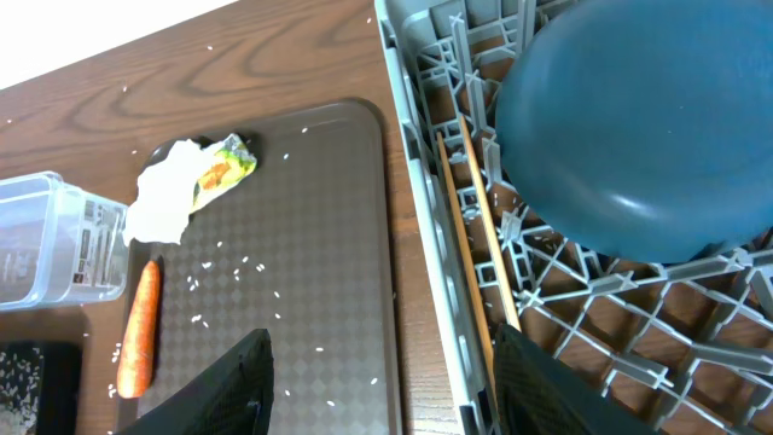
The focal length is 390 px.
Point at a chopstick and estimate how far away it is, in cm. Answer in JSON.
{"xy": [509, 303], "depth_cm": 30.5}
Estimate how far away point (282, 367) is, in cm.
8.0
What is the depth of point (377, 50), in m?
0.422
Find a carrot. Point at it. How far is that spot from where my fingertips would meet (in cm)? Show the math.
Where the fingertips would meet: at (382, 359), depth ≈ 9.5 cm
Carrot: at (135, 367), depth ≈ 38.7 cm
Ahead = object depth - fingertip depth = 38.7 - 9.5 = 29.2 cm
Right of the fingertips ≈ -24.6 cm
Down from the fingertips ≈ 11.7 cm
Total distance = √(ahead² + right² + down²) = √(29.2² + (-24.6)² + 11.7²) = 39.9 cm
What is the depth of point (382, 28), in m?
0.307
